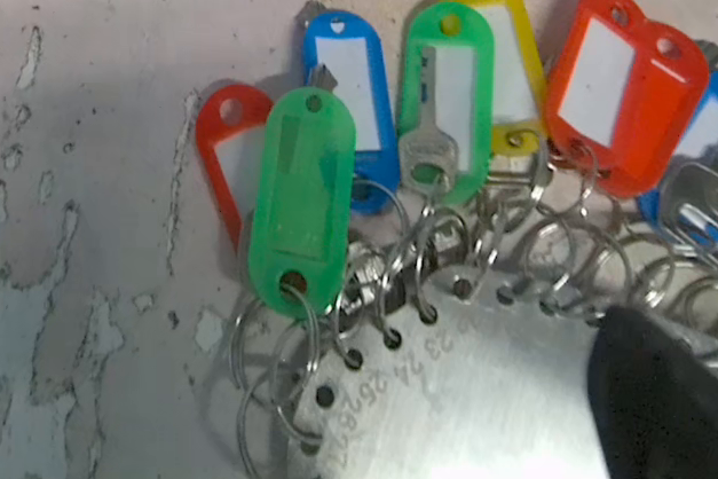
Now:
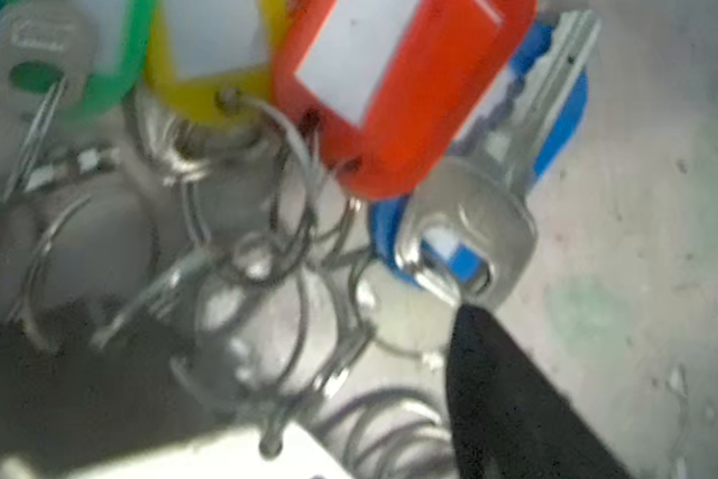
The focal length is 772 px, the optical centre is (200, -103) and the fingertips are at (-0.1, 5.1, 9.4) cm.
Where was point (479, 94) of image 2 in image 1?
[685, 126]
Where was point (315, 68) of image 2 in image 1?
[570, 112]
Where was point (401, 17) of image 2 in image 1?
[619, 83]
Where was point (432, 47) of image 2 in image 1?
[643, 99]
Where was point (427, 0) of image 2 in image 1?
[633, 72]
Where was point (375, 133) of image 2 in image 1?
[620, 150]
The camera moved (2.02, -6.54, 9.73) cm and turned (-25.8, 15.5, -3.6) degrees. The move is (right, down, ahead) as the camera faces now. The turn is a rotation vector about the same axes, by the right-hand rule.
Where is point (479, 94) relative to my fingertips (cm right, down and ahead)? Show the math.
Same point in image 1: (685, 126)
Lens distortion: small
Without the rotation = (685, 126) rotated by (25.8, -15.5, 3.6) degrees = (416, -217)
Parallax in y = -217 − 94 = -311 px
Pixels from centre = -217 − (-103) = -114 px
Depth = (focal length × move down − pixels from centre × move ahead) ÷ parallax = (772 × (-6.54) − (-114) × 9.73) ÷ (-311) = (-5048.88 − (-1109.22)) ÷ (-311) = -3939.66 ÷ (-311) = 12.7 cm
Right of the camera ≈ 4.6 cm
Down from the camera ≈ 3.0 cm
Offset = (right, down, depth) − fingertips = (4.6, 3.0, 12.7) − (-0.1, 5.1, 9.4) = (4.7, -2.1, 3.3) cm
Is that point where the fingertips would close? no
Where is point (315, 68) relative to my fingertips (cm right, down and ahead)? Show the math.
Same point in image 1: (570, 112)
Lens distortion: small
Without the rotation = (570, 112) rotated by (25.8, -15.5, 3.6) degrees = (327, -233)
Parallax in y = -233 − 68 = -301 px
Pixels from centre = -233 − (-103) = -130 px
Depth = (focal length × move down − pixels from centre × move ahead) ÷ parallax = (772 × (-6.54) − (-130) × 9.73) ÷ (-301) = (-5048.88 − (-1264.9)) ÷ (-301) = -3783.98 ÷ (-301) = 12.6 cm
Right of the camera ≈ 1.9 cm
Down from the camera ≈ 2.6 cm
Offset = (right, down, depth) − fingertips = (1.9, 2.6, 12.6) − (-0.1, 5.1, 9.4) = (2.0, -2.5, 3.2) cm
Is that point where the fingertips would close? no
